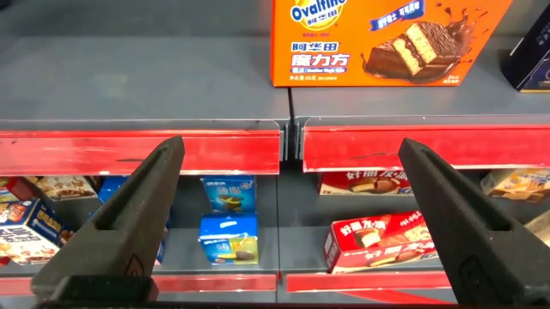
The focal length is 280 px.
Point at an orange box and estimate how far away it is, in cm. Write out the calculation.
Pixel: (377, 43)
Opposite edges: (271, 43), (485, 43)
Apparent size = 485 - 271 = 214 px
Actual size ≈ 17.9 cm
Distance = focal length * actual size / apparent size = 280 * 17.9 / 214 = 23.4 cm
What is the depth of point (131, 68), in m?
0.278
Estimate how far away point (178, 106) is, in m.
0.242
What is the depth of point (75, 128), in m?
0.233
